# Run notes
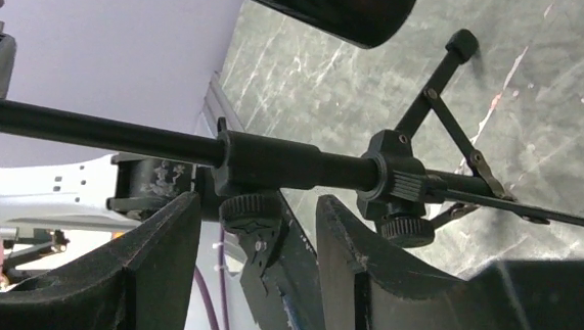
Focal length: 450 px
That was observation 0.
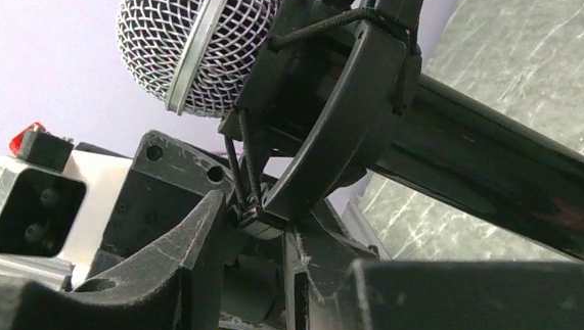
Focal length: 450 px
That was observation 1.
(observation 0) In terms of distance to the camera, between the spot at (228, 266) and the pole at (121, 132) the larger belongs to the spot at (228, 266).
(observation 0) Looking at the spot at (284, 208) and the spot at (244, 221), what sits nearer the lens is the spot at (244, 221).
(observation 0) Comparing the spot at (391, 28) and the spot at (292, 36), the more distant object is the spot at (292, 36).
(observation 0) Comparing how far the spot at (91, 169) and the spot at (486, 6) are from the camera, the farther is the spot at (91, 169).
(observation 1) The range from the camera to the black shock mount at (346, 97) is 9.8 cm.
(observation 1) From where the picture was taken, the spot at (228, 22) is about 11.8 cm away.
